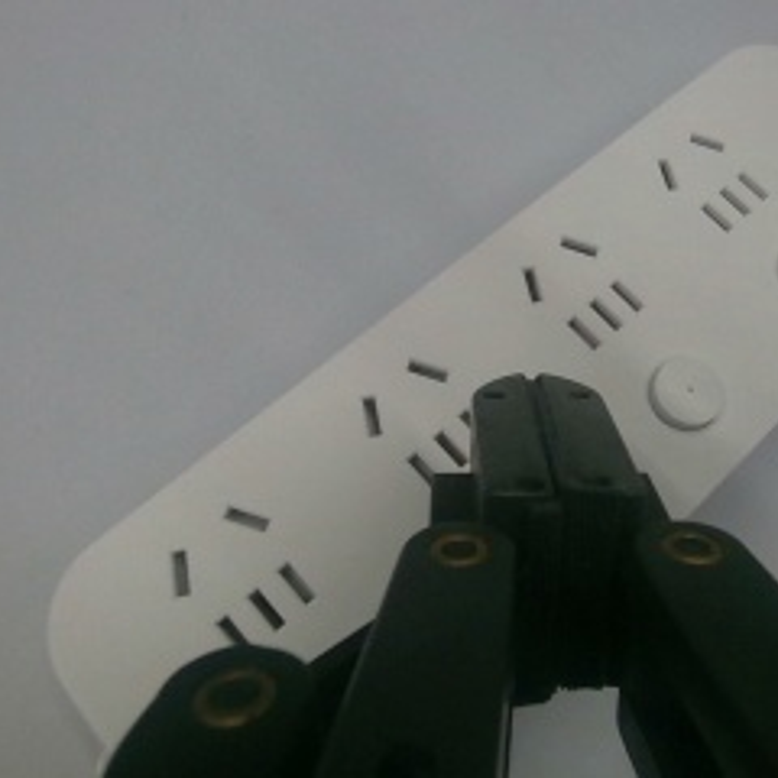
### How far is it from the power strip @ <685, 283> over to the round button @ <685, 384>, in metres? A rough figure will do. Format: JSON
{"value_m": 0.02}

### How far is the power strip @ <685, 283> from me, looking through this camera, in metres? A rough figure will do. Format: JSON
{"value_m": 0.14}

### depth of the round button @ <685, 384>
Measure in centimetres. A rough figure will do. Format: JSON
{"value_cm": 14}

